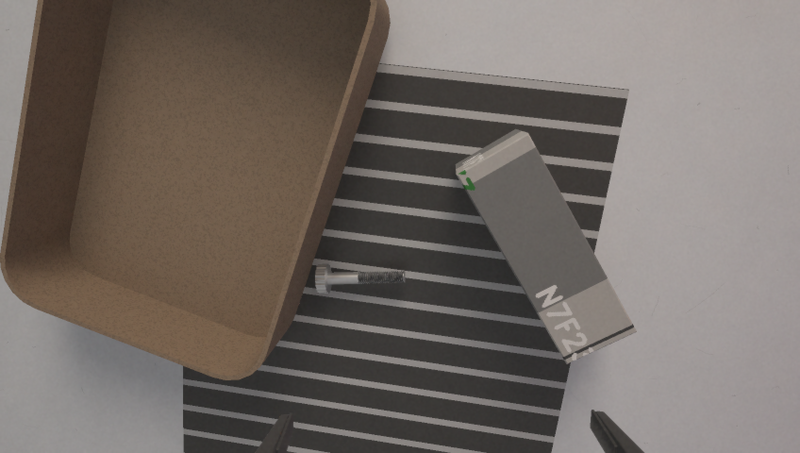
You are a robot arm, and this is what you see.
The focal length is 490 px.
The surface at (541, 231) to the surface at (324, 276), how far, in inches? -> ~5.4 inches
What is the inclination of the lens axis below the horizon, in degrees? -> ~75°
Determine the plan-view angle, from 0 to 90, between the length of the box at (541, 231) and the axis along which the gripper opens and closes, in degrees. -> ~60°
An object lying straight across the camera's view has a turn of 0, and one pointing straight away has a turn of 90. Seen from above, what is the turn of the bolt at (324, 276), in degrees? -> ~3°
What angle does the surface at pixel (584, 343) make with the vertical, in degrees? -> ~90°
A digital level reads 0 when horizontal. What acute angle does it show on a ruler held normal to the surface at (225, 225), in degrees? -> ~90°
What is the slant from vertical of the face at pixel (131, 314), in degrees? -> ~0°
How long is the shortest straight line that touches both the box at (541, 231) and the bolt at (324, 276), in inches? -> ~2.4 inches
